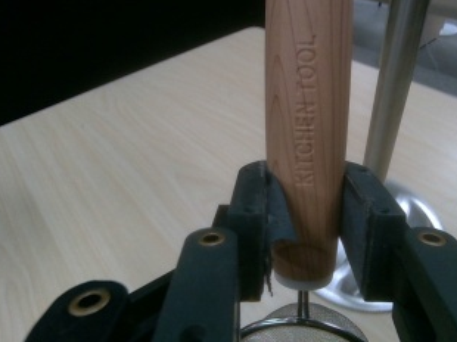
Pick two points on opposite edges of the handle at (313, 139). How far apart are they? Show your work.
Physical span ≈ 2.3 cm
Edges: (266, 139), (345, 139)
Span in the image = 345 − 266 = 79 px
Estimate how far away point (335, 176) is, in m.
0.093
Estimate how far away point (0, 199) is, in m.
0.351
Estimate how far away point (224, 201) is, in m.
0.328
